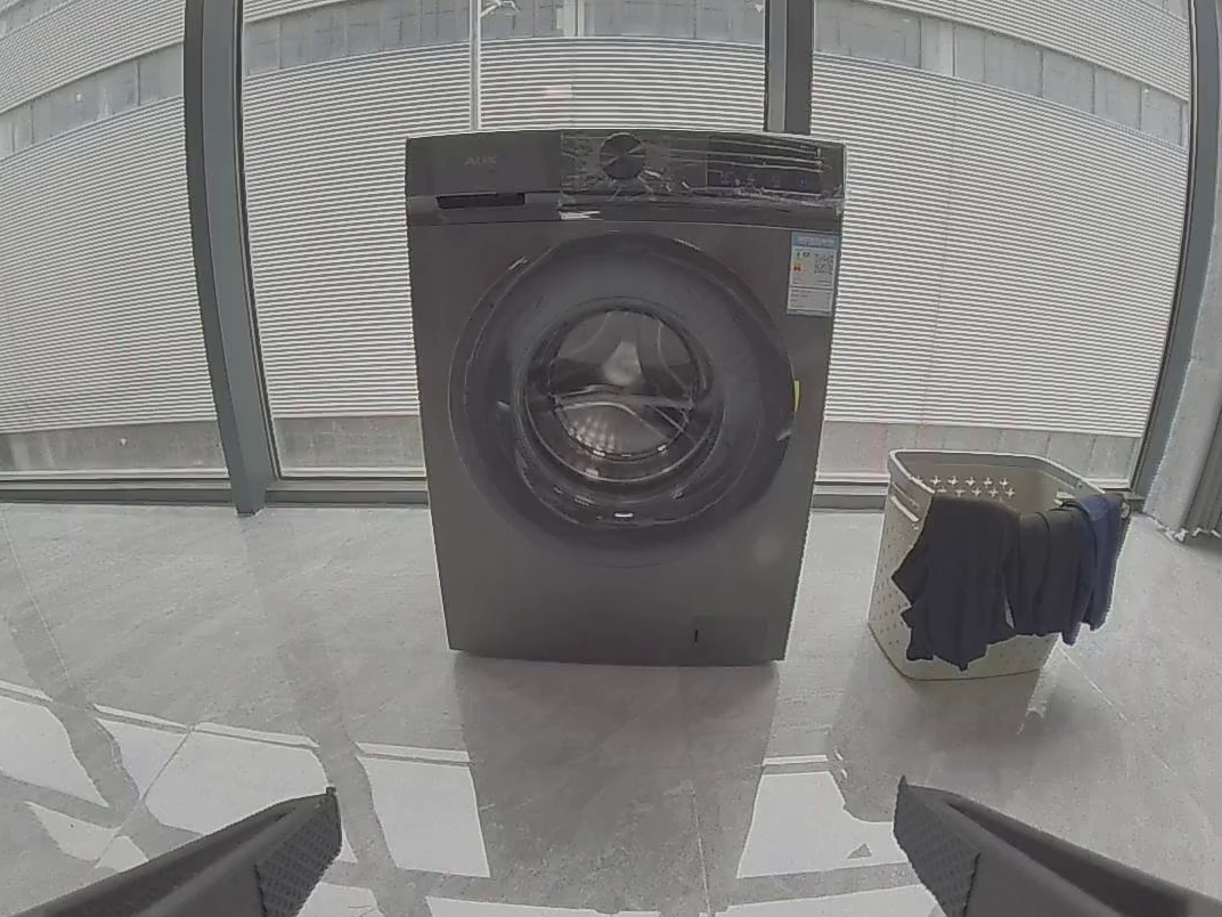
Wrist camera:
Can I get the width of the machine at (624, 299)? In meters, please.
About 0.582 m.
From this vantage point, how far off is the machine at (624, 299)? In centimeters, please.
About 77.3 cm.
